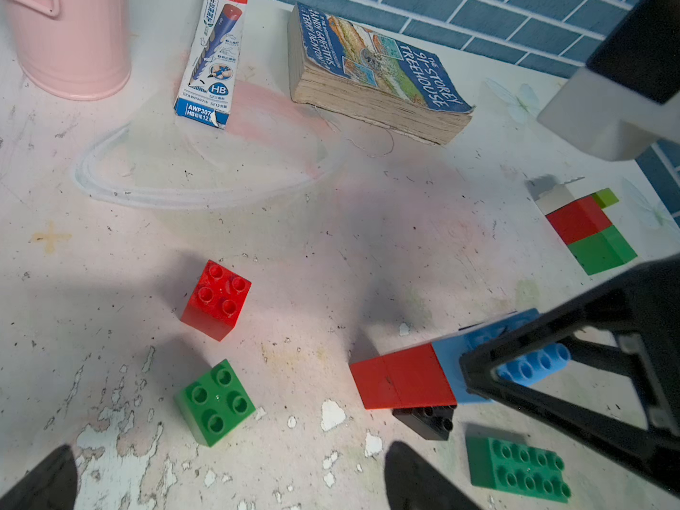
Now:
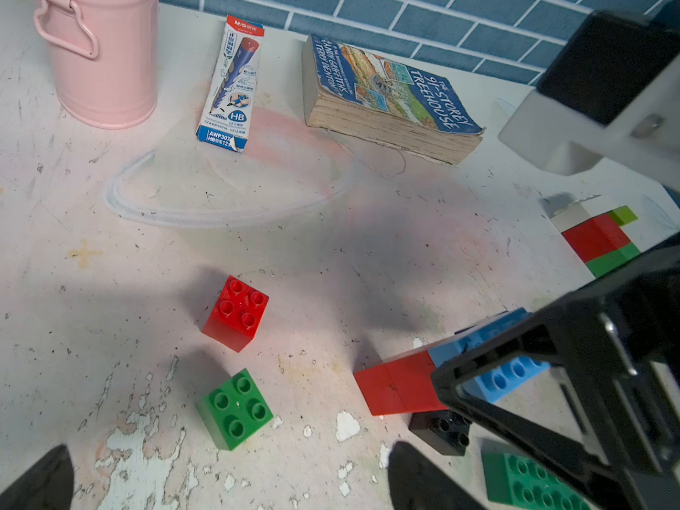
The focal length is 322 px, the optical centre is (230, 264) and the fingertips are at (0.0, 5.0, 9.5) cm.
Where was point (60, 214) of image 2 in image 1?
[23, 194]
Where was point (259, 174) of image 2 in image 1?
[242, 152]
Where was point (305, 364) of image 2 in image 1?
[290, 352]
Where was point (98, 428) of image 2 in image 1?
[67, 426]
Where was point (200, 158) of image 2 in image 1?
[179, 134]
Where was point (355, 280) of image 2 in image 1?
[342, 264]
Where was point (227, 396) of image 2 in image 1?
[205, 389]
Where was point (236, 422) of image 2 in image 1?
[215, 417]
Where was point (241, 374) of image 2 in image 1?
[222, 365]
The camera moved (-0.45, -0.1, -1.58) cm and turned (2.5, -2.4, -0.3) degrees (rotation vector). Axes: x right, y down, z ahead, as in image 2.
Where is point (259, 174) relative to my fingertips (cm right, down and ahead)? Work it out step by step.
Same point in image 1: (242, 152)
Lens distortion: small
Without the rotation = (242, 152) rotated by (-2.5, 2.4, 0.3) degrees = (256, 167)
Parallax in y = 167 - 174 = -7 px, too small to triangulate
Estimated depth: about 32.2 cm
Right of the camera: about 2.9 cm
Down from the camera: about -8.5 cm
From the fingertips = (right, down, depth) - fingertips = (2.9, -8.5, 32.2) - (0.0, 5.0, 9.5) = (2.9, -13.5, 22.7) cm
Between the fingers? no
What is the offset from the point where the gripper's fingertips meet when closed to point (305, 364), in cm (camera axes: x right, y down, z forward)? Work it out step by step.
Same point in image 1: (290, 352)
Lens distortion: small
Without the rotation = (290, 352) rotated by (-2.5, 2.4, 0.3) degrees = (304, 369)
Parallax in y = 369 - 364 = 5 px, too small to triangulate
Estimated depth: about 25.2 cm
Right of the camera: about 5.9 cm
Down from the camera: about 7.3 cm
From the fingertips = (right, down, depth) - fingertips = (5.9, 7.3, 25.2) - (0.0, 5.0, 9.5) = (5.9, 2.3, 15.7) cm
Between the fingers? no
